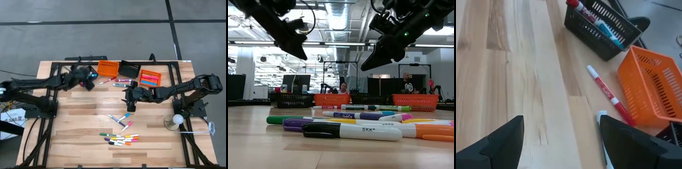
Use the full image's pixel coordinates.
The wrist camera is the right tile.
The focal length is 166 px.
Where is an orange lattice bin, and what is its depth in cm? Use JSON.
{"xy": [660, 94], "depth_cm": 34.5}
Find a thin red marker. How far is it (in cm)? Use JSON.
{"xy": [609, 96], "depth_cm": 30.0}
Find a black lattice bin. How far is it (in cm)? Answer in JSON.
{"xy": [601, 23], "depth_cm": 38.4}
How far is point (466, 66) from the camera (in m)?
0.25
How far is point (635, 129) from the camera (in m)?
0.08
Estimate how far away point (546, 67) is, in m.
0.30
